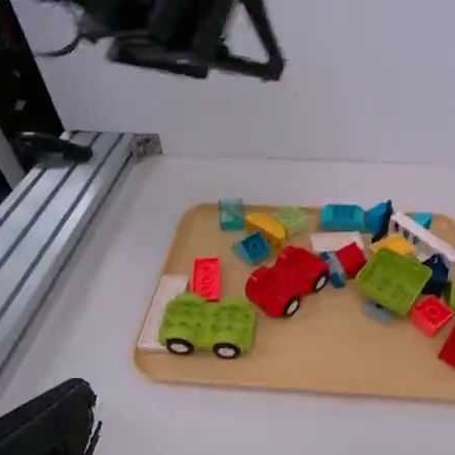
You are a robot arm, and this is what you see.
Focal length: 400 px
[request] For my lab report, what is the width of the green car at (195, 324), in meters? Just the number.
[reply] 0.053
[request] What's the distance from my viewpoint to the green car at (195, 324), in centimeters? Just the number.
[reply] 41.9
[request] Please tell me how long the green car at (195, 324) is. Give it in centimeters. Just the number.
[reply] 9.6
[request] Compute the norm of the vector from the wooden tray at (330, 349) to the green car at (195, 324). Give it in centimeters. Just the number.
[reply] 14.3
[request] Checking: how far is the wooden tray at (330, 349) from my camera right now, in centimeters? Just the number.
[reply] 42.6
